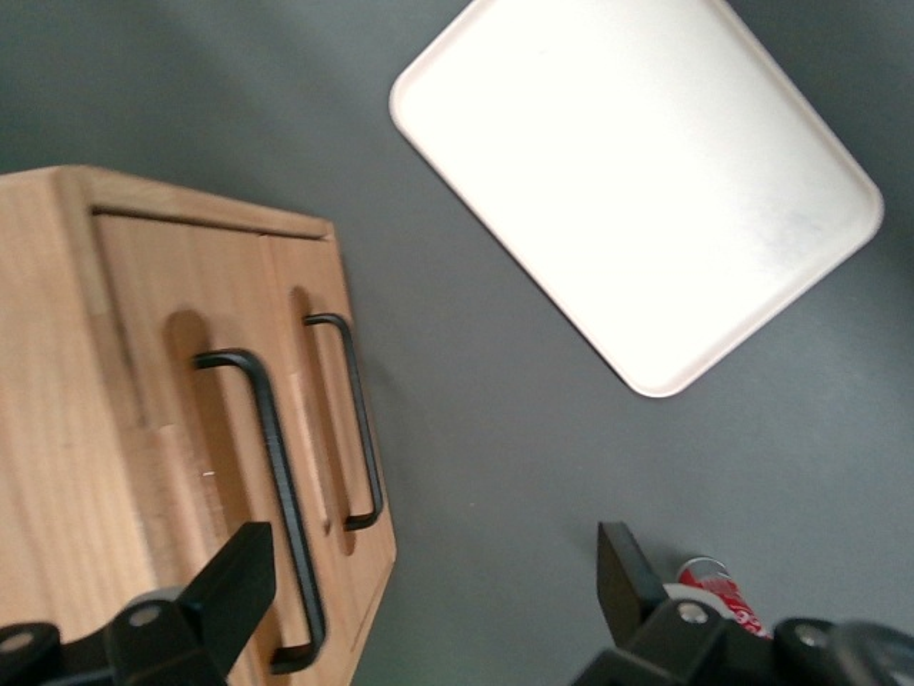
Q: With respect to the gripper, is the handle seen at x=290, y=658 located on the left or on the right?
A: Left, judging by the image.
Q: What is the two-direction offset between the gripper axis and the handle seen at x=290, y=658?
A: Go 81 mm to the left and 126 mm down.
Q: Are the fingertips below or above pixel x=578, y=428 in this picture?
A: In the picture, the fingertips are below pixel x=578, y=428.
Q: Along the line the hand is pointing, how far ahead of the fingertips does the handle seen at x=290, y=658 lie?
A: I'd say 113 mm.
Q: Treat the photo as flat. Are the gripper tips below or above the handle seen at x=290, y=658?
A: The gripper tips appear above the handle seen at x=290, y=658 in the photo.
